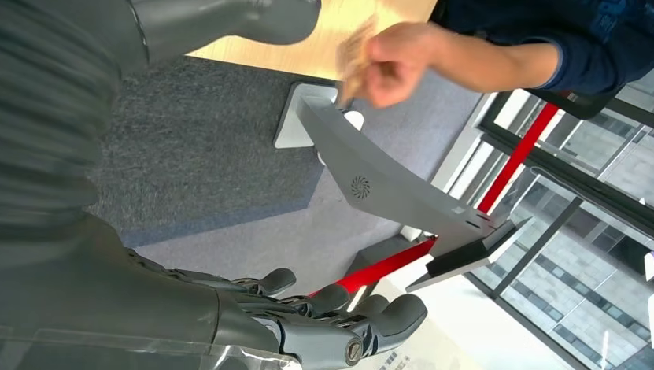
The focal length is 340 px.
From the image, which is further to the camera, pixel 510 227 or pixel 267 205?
pixel 267 205

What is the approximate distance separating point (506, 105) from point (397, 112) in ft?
4.96

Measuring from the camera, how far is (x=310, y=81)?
1487mm

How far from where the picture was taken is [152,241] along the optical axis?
5.094ft

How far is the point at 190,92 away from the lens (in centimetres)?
118.7

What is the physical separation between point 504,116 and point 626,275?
165.3 centimetres

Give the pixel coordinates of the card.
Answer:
(352, 49)

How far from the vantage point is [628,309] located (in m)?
2.76

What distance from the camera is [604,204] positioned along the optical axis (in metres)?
2.41

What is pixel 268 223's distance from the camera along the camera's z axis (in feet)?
6.81

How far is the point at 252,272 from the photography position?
2.36 m

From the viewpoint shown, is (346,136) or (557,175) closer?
(346,136)

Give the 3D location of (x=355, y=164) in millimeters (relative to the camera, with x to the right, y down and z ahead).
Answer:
(108, -79, 1298)

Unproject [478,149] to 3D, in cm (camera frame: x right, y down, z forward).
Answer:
(145.1, -34.2, 322.6)

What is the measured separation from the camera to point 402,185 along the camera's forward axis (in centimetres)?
116.9

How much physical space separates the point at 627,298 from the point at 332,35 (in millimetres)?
3594

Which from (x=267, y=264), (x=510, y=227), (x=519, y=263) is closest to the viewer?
(x=510, y=227)

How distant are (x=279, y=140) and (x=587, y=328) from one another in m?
3.21
